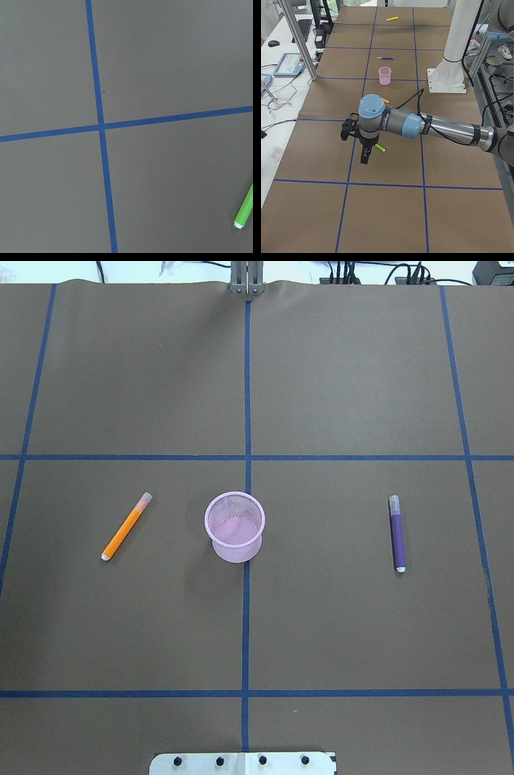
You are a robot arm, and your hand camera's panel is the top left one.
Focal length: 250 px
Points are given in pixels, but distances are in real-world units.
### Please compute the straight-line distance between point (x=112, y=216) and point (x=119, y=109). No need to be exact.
0.18 meters

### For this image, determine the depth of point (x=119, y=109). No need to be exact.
0.43 meters

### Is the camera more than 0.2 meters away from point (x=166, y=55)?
yes

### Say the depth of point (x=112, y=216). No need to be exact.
0.41 meters

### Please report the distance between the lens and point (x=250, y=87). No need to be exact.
0.42 meters

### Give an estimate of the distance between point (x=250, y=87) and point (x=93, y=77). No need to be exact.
0.27 meters

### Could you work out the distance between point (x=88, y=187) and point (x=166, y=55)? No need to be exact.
0.26 meters

